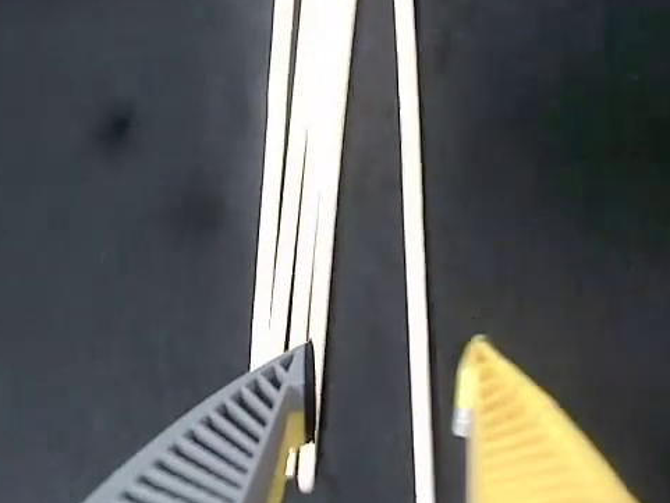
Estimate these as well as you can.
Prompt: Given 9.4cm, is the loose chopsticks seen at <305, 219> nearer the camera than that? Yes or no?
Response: No

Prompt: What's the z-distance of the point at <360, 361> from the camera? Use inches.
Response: Close to 8.1in.

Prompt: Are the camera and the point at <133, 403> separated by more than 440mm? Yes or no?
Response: No

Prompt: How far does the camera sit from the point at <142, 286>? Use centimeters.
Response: 21.4cm or so.

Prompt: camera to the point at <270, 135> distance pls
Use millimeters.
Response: Maybe 194mm.

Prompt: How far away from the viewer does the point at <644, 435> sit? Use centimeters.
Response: 19.2cm from the camera.

